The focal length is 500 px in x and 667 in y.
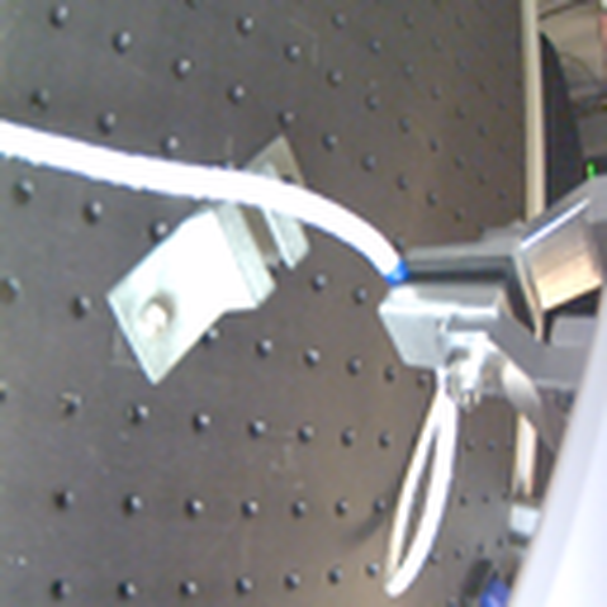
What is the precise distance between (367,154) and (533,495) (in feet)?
0.80

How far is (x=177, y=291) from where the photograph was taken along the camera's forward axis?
0.585ft

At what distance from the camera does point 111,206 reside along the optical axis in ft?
0.55

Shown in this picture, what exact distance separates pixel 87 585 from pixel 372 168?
0.19 m

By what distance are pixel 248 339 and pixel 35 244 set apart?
0.09m

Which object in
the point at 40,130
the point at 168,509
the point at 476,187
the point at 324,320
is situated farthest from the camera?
the point at 476,187

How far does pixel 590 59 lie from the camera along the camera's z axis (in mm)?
1744

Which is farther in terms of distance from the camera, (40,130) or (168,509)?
(168,509)

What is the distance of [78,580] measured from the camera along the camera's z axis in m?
0.15

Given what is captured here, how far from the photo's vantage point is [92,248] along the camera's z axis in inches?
6.41

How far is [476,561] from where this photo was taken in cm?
29.4

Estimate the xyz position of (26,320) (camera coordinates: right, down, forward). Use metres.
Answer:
(-0.089, 0.003, 0.149)

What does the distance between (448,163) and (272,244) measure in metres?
0.14

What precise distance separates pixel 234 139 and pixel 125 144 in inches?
1.80

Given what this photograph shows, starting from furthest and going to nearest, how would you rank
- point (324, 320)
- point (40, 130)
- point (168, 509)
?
point (324, 320) > point (168, 509) > point (40, 130)

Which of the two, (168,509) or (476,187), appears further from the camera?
(476,187)

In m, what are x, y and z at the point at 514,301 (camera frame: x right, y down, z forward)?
(0.055, -0.001, 0.122)

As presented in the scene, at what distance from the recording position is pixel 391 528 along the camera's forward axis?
24.6cm

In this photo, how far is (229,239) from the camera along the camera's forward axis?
0.16 metres

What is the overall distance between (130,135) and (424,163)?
0.532 ft

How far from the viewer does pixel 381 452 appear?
24.2 cm

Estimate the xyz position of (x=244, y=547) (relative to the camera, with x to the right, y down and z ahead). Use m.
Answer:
(-0.023, 0.073, 0.195)

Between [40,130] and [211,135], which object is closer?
[40,130]
